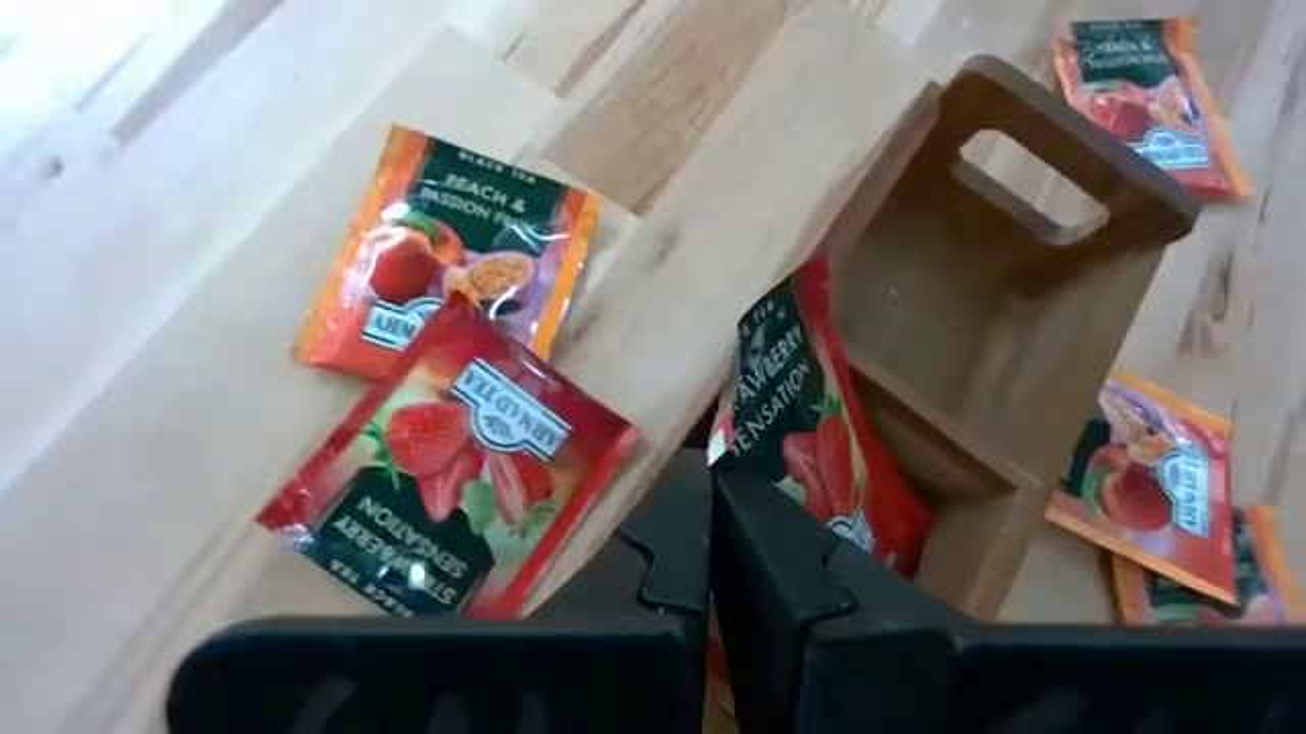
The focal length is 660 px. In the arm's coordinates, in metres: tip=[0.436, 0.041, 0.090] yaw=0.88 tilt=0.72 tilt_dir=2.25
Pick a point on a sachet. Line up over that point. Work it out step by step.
Sachet: pixel (807, 439)
Spot straight below the gripper: (645, 538)
Gap right in the image ≈ 0.022 m
Gap up in the image ≈ 0.013 m
Image right, in the arm's axes = (cos(yaw), sin(yaw)) = (cos(0.88), sin(0.88)) = (0.637, 0.771)
Image up, in the arm's axes = (-sin(yaw), cos(yaw)) = (-0.771, 0.637)
Move = gap right × image right + gap up × image up = 0.022 × (0.637, 0.771) + 0.013 × (-0.771, 0.637) = (0.004, 0.025) m
New position = tip + move = (0.436, 0.041) + (0.004, 0.025) = (0.440, 0.066) m
Length of the move = √(0.004² + 0.025²) = 0.025 m
Lined up to begin with (within 0.02 m)? 0.025 ≥ 0.02, so no
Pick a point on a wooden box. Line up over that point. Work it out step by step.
Wooden box: pixel (980, 408)
Spot straight below the gripper: (645, 538)
Gap right in the image ≈ 0.092 m
Gap up in the image ≈ 0.035 m
Image right, in the arm's axes = (cos(yaw), sin(yaw)) = (cos(0.88), sin(0.88)) = (0.637, 0.771)
Image up, in the arm's axes = (-sin(yaw), cos(yaw)) = (-0.771, 0.637)
Move = gap right × image right + gap up × image up = 0.092 × (0.637, 0.771) + 0.035 × (-0.771, 0.637) = (0.032, 0.093) m
New position = tip + move = (0.436, 0.041) + (0.032, 0.093) = (0.468, 0.134) m
Length of the move = √(0.032² + 0.093²) = 0.098 m
Lined up to begin with (within 0.02 m)? 0.098 ≥ 0.02, so no
